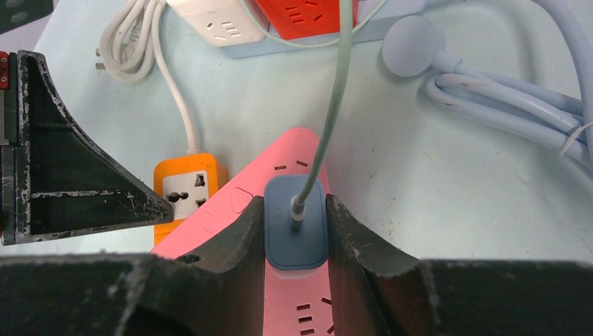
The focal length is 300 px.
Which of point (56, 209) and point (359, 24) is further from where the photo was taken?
point (359, 24)

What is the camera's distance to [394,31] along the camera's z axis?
191 mm

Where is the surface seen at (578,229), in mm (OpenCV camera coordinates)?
(150, 32, 160)

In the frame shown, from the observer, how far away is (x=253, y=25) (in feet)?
0.726

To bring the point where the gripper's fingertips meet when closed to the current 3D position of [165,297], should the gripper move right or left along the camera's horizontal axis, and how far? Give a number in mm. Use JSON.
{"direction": "left", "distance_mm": 18}

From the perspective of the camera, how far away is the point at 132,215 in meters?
0.192

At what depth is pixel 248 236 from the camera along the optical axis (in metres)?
0.095

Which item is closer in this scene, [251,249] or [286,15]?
[251,249]

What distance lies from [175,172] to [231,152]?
0.170 feet

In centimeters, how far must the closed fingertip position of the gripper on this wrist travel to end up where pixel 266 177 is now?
4.4

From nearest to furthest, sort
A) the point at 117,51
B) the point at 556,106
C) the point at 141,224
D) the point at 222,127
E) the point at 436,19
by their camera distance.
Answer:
1. the point at 556,106
2. the point at 141,224
3. the point at 436,19
4. the point at 222,127
5. the point at 117,51

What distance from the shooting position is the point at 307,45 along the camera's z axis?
240 millimetres

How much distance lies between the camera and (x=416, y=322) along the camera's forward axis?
46mm

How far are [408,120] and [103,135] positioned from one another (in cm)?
31.0

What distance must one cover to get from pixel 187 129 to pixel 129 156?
0.270 ft

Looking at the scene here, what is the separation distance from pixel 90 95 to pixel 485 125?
40.4 cm

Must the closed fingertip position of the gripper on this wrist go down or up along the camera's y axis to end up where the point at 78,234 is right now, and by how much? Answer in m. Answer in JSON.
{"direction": "down", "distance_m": 0.021}

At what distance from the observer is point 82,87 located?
36.2 centimetres

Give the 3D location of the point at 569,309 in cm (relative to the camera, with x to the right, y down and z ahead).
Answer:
(2.8, 1.5, 3.1)

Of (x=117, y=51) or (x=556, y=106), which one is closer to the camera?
(x=556, y=106)

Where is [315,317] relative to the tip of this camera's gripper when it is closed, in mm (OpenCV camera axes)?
(9, 62, 10)

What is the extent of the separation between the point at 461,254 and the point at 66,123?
0.239 meters

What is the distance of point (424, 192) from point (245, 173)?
0.378 ft

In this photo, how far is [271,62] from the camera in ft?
0.870

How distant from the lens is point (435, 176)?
0.192m

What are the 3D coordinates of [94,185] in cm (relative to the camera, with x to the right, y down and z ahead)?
(-12.3, 0.9, 17.9)

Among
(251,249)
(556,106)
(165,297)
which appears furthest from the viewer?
(556,106)
